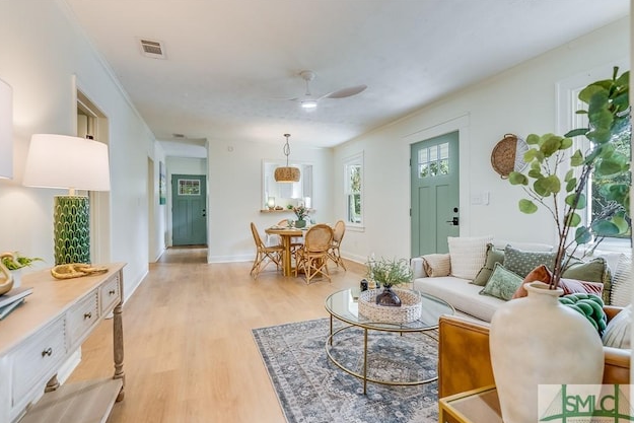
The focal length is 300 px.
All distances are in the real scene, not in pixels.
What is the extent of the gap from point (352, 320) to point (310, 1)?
207 centimetres

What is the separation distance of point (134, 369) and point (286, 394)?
108cm

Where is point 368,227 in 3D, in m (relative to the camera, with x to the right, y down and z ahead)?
(0.97, 0.30, 5.56)

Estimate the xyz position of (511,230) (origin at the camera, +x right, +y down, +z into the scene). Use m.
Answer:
(1.95, 0.19, 2.98)

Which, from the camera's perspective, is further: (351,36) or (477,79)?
(477,79)

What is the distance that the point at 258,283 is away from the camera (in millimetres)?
4334

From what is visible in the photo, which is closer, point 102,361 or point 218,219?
point 102,361

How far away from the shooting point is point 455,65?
287 cm

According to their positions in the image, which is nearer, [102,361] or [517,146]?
[102,361]

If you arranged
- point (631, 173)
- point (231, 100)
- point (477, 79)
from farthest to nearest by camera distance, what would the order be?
point (231, 100) → point (477, 79) → point (631, 173)

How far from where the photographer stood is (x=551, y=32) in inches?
92.4

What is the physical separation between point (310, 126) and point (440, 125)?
2.10m

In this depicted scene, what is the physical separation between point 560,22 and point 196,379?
3580mm

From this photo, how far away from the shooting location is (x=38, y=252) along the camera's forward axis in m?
1.67

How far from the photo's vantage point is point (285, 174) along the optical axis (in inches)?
217

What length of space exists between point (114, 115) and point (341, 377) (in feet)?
11.0

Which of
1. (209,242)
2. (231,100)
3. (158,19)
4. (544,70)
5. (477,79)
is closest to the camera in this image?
(158,19)

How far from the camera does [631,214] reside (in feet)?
2.18

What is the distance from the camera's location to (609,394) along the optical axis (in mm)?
783

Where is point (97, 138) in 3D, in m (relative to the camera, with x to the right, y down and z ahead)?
(-2.14, -0.71, 2.92)

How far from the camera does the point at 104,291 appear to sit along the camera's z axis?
144 centimetres

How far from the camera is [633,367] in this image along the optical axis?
676 millimetres

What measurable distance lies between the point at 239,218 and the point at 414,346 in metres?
4.61
